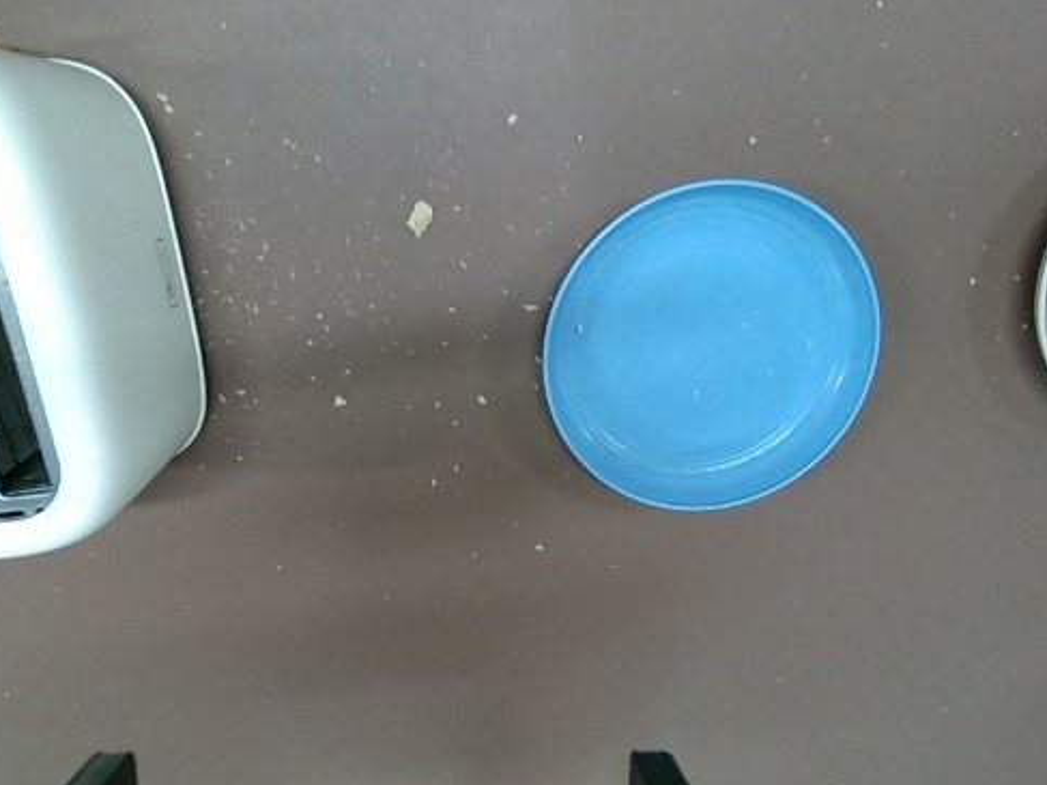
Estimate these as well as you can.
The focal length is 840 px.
Query: How broad is the plate at (712,349)?
Result: about 19.6 centimeters
